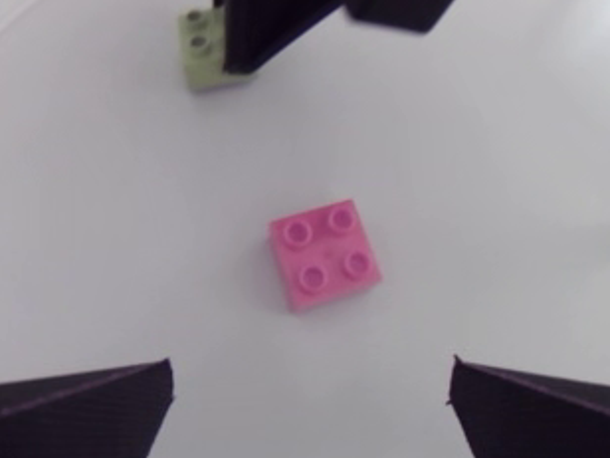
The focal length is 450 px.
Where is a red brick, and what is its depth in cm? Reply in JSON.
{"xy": [327, 256], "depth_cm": 15.4}
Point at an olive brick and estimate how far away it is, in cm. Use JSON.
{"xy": [206, 48], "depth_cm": 16.9}
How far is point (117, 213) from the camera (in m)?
0.17
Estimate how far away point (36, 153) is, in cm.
17.1
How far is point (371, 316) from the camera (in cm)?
16.9
